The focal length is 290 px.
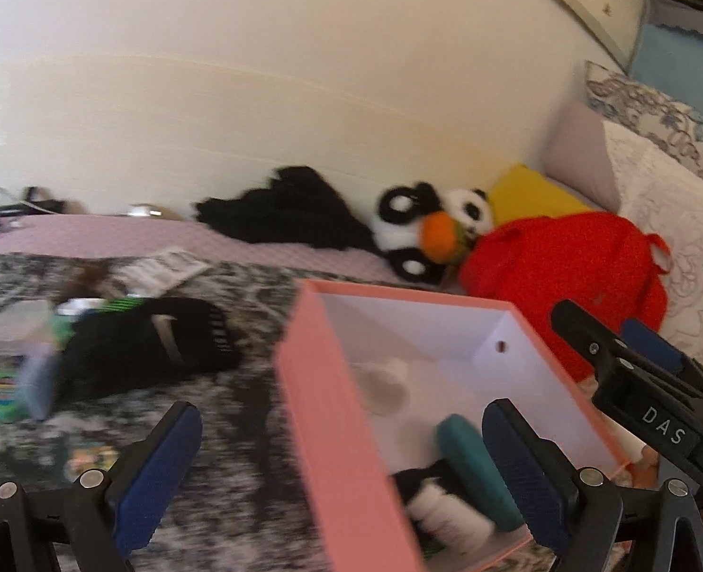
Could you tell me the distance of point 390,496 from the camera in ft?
0.59

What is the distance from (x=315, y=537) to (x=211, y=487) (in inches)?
4.21

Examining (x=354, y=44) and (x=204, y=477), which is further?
(x=354, y=44)

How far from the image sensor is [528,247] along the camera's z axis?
22.49 inches

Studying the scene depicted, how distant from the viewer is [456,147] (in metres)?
0.77

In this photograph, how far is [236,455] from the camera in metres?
0.28

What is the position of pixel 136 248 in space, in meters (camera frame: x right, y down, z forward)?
(-0.374, -0.068, 0.474)

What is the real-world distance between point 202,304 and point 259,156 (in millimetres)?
414

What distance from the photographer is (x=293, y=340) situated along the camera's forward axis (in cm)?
35.8

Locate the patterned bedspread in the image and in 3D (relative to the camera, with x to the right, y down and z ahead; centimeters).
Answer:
(231, 406), at (-13.2, 13.3, 32.3)

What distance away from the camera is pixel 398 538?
16.2 cm

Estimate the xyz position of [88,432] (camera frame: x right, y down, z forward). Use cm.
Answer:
(-26.0, 14.4, 21.9)

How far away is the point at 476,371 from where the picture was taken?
1.719 ft

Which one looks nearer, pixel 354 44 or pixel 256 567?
pixel 256 567

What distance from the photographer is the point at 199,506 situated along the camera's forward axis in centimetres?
21.9

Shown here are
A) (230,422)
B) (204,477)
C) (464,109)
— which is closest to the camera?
(204,477)

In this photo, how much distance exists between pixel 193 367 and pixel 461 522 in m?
0.32

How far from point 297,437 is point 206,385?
11.9cm
